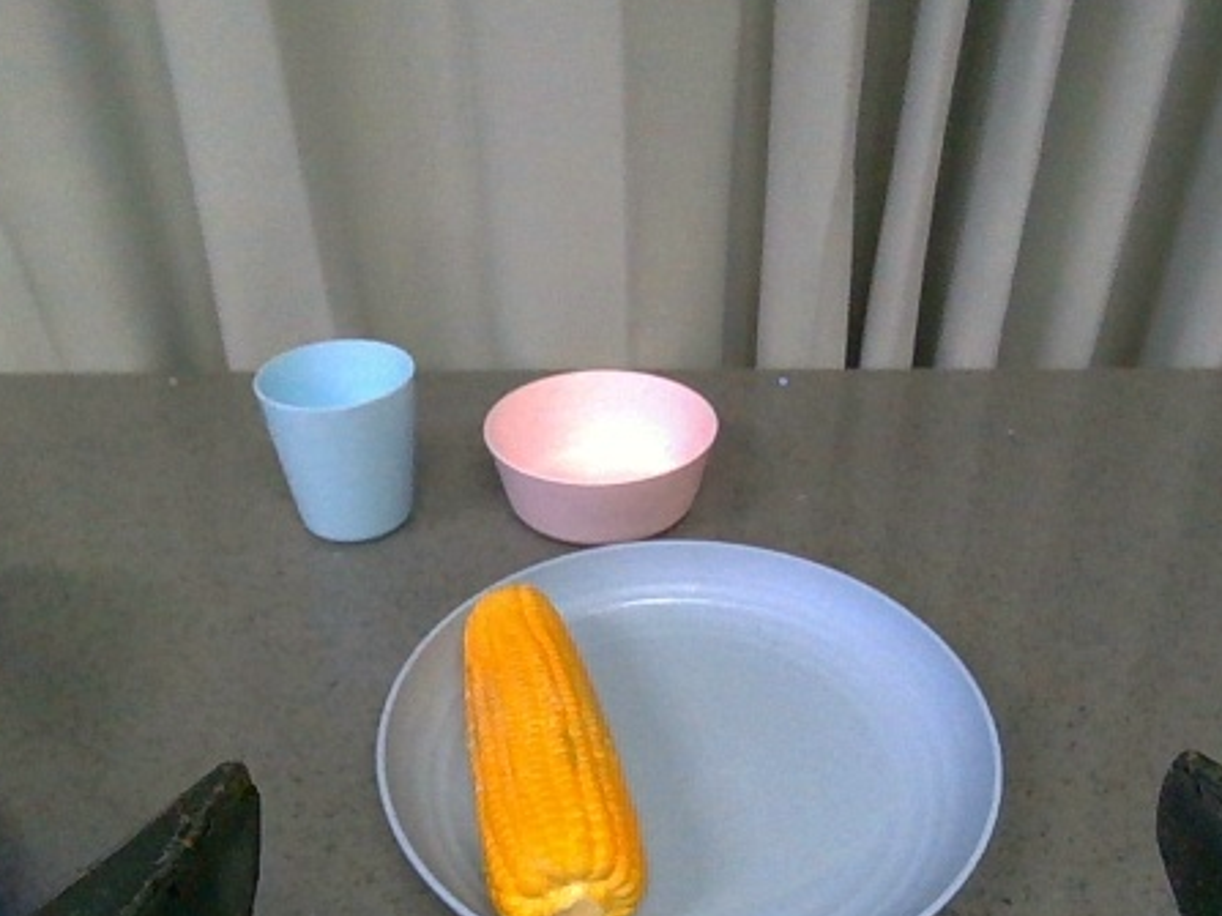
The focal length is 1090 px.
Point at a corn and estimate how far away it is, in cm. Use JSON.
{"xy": [564, 851], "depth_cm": 33.1}
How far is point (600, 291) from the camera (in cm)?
67.9
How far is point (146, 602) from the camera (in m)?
0.510
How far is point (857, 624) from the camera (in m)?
0.458
